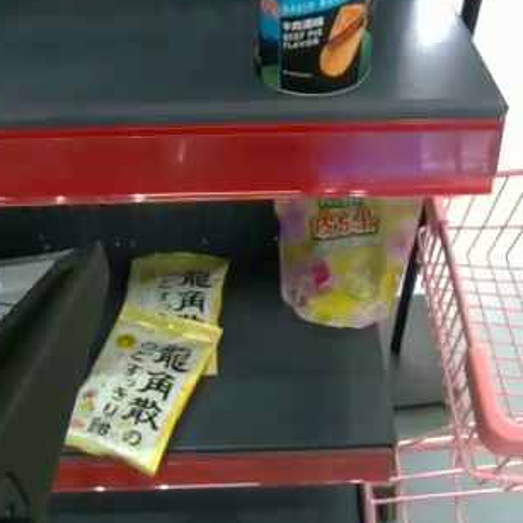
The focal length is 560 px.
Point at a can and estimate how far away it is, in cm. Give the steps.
Pixel: (317, 7)
Edge pixels: (259, 34), (372, 34)
Apparent size = 372 - 259 = 113 px
Actual size: about 5.7 cm
Depth = focal length * actual size / apparent size = 560 * 5.7 / 113 = 28.2 cm
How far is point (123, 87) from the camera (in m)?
0.309
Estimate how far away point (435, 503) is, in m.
1.005
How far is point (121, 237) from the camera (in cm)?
76.2
